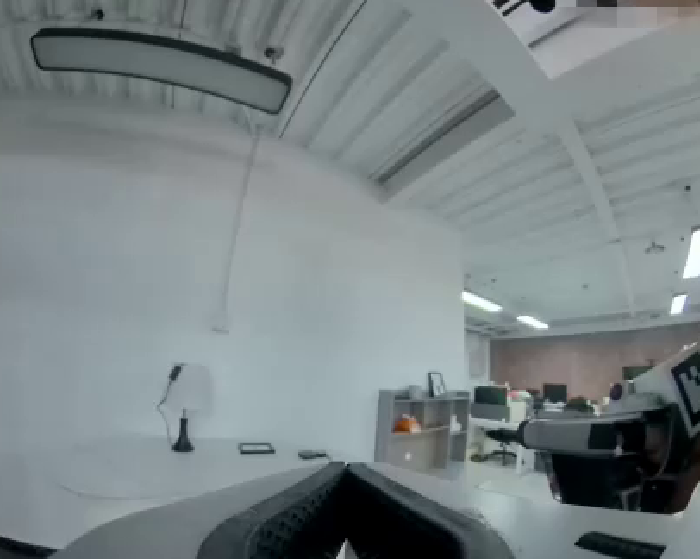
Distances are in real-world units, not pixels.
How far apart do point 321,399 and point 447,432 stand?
1.044m

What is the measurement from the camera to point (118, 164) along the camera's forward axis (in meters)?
1.115

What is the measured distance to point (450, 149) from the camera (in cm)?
158.3

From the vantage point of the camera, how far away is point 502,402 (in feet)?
10.316

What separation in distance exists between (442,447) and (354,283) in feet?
4.576

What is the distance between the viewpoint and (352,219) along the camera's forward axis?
5.930 ft

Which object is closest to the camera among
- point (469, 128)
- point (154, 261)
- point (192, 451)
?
point (192, 451)

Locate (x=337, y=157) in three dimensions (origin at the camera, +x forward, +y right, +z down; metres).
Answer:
(1.858, -0.086, -0.878)

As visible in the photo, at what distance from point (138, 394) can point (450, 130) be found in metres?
2.304

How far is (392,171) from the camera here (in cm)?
198.7

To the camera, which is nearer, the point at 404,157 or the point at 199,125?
the point at 199,125

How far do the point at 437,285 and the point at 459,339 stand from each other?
0.510 m

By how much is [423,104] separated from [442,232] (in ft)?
3.734

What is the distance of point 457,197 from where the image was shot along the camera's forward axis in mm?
2092

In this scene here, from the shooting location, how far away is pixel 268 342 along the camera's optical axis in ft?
4.262

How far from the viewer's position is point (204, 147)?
1.393m

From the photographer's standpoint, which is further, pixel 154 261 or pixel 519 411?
pixel 519 411

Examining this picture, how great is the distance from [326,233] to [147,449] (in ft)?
4.903

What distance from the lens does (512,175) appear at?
5.762 ft

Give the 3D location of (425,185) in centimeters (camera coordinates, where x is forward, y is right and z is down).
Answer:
(183.9, 52.7, -67.6)

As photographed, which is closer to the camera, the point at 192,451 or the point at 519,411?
the point at 192,451

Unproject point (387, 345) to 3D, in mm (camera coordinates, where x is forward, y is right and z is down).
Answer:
(1695, 252, 439)

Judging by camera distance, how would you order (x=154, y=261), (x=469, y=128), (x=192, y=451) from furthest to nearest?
(x=469, y=128), (x=154, y=261), (x=192, y=451)
